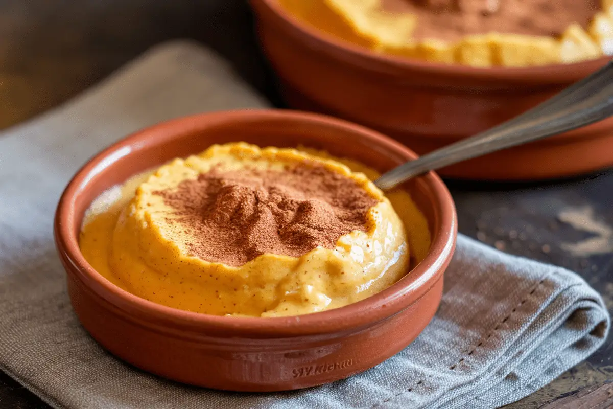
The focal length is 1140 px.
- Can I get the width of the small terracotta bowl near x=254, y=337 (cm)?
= 11.6
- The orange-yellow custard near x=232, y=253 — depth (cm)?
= 35.7
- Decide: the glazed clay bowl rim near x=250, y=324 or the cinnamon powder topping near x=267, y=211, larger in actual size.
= glazed clay bowl rim
